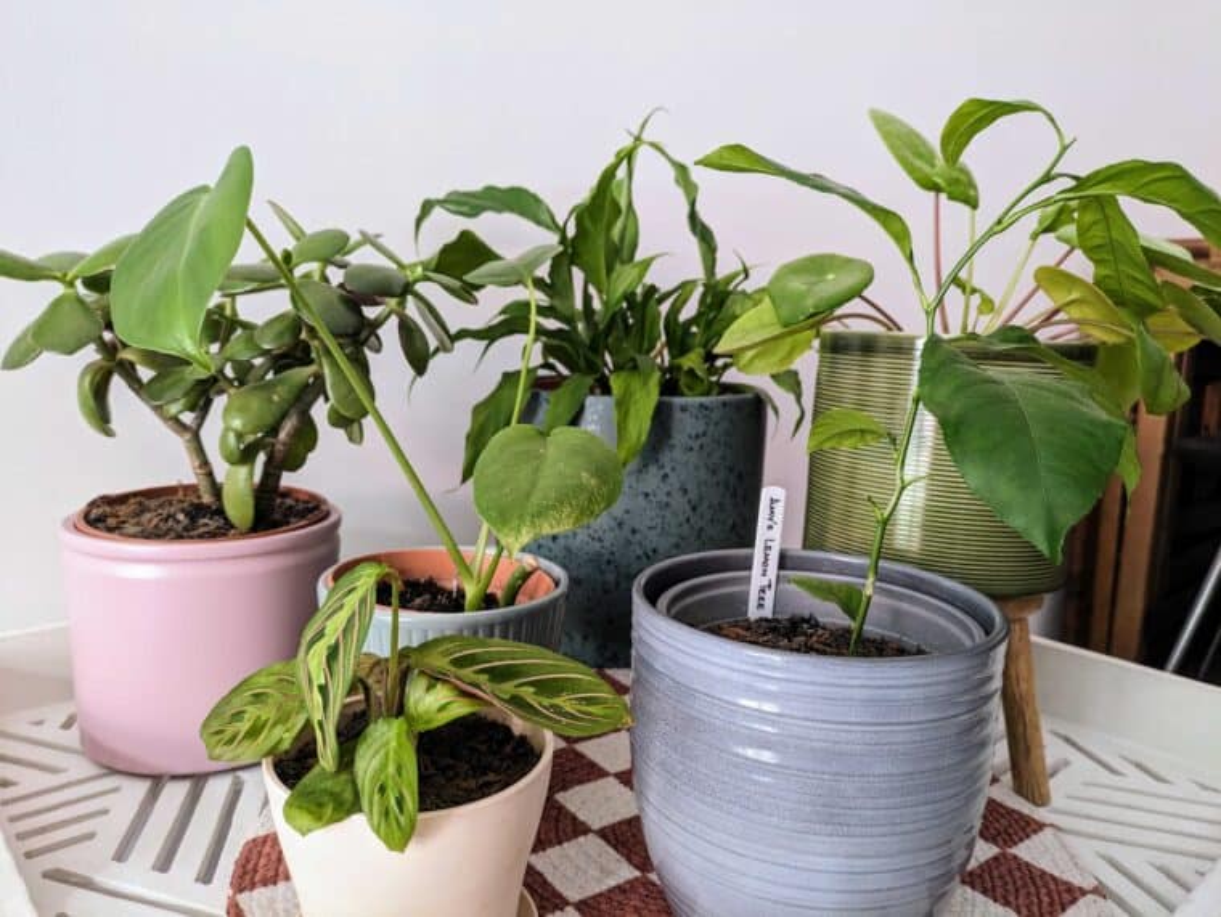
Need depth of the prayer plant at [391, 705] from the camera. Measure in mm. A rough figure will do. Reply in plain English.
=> The camera is 517 millimetres from the prayer plant at [391, 705].
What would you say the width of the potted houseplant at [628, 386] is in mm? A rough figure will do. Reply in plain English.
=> It measures about 189 millimetres.
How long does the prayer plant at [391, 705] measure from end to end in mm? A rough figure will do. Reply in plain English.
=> About 159 millimetres.
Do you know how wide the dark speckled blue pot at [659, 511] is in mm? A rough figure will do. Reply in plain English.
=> The dark speckled blue pot at [659, 511]: about 147 millimetres.
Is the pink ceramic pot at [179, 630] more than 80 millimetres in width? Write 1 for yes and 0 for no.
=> 1
